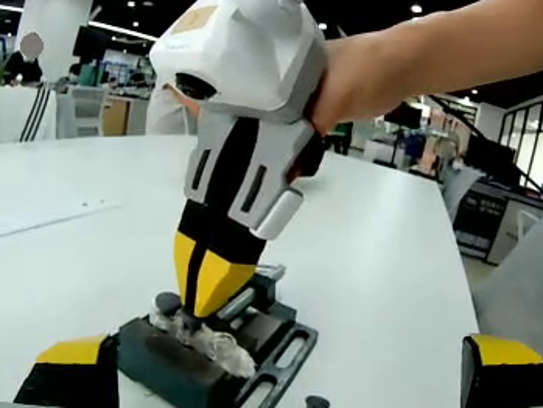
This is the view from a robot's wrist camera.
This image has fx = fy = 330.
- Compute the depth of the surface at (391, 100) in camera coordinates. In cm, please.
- 19.8 cm
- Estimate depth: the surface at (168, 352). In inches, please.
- 7.5 in
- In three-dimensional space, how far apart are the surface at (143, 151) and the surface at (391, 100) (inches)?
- 37.8 in
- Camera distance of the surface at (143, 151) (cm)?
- 101.2 cm
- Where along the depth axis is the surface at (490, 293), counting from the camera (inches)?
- 15.6 in
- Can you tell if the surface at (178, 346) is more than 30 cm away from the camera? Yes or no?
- no
